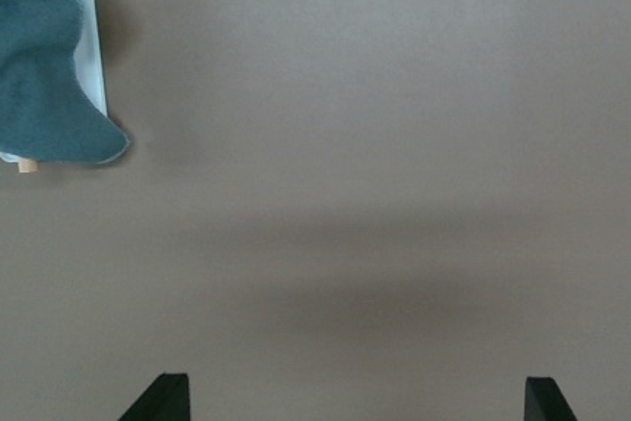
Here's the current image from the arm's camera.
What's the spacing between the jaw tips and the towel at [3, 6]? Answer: 438 millimeters
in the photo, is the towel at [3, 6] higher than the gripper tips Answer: yes
